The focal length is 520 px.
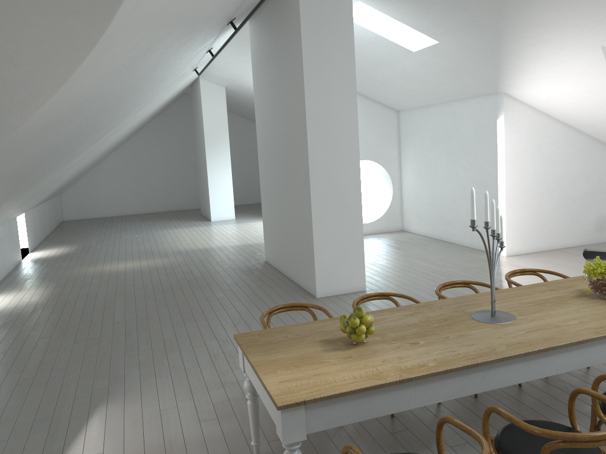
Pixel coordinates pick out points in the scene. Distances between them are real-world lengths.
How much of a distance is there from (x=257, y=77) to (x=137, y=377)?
5.46 metres

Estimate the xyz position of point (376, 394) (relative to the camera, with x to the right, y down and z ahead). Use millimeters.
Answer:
(356, 886, 2533)

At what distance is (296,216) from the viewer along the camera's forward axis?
24.0 feet

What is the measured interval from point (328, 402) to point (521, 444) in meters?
0.93

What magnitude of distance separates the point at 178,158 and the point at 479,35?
1389 centimetres

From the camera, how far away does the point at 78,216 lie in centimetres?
1787

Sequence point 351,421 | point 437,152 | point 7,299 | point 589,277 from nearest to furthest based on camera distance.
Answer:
point 351,421
point 589,277
point 7,299
point 437,152

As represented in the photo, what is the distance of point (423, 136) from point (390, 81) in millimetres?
1520

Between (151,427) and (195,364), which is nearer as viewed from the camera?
(151,427)

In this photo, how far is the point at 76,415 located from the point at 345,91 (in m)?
4.65

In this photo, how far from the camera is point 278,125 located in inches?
304

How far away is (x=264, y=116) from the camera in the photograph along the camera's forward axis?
8.44 m

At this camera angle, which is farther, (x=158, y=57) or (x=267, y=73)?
(x=267, y=73)

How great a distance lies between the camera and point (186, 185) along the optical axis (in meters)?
18.9

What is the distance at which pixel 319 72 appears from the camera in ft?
21.4

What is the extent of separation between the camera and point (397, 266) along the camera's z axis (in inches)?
325

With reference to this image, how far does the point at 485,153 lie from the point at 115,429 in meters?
7.09

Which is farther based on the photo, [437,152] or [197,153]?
[197,153]

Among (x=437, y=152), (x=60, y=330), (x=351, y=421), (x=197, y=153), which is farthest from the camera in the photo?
(x=197, y=153)

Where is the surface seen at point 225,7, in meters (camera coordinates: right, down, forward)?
(-0.75, -1.96, 5.04)

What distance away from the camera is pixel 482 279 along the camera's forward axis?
7.21 metres

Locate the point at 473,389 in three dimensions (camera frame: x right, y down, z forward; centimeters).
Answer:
(88, 92, 271)

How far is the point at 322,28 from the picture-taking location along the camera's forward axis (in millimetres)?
6478
